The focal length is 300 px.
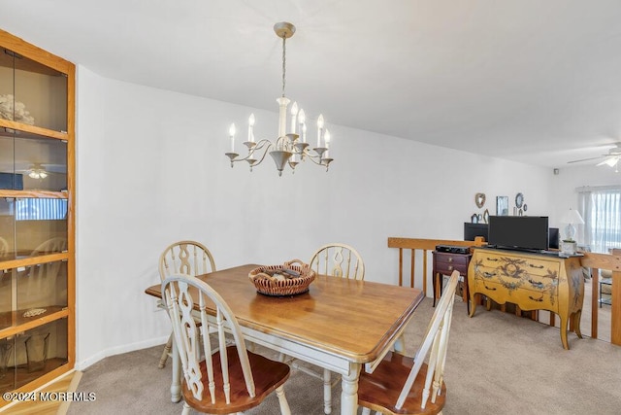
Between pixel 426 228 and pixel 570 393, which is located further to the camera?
pixel 426 228

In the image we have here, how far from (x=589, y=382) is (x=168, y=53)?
3.65 m

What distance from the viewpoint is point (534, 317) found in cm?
328

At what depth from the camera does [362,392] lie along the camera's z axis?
1281mm

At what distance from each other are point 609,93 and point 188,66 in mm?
3486

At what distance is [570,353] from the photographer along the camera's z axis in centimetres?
252

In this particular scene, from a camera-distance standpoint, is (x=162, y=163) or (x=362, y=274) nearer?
(x=362, y=274)

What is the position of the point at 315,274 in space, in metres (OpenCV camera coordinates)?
(0.03, 0.44, 1.97)

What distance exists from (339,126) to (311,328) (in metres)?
2.94

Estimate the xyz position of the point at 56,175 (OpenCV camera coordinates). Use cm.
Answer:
(-181, -23, 215)

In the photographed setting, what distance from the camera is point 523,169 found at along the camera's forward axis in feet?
21.8

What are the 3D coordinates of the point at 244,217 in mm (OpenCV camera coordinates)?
(-674, 98, 3068)

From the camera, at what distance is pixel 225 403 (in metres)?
1.23

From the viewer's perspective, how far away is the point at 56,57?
6.84 ft

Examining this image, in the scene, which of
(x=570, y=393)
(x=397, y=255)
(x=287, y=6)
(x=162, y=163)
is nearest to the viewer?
(x=287, y=6)

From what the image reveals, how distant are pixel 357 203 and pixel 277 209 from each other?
3.92 feet

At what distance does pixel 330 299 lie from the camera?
5.39 feet

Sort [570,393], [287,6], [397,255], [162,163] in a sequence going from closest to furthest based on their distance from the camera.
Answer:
[287,6] → [570,393] → [162,163] → [397,255]

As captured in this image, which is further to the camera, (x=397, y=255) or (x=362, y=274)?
(x=397, y=255)

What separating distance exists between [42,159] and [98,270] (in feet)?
2.91

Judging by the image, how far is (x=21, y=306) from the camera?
78.2 inches

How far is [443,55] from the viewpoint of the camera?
1986 mm

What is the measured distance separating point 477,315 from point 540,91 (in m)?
2.33
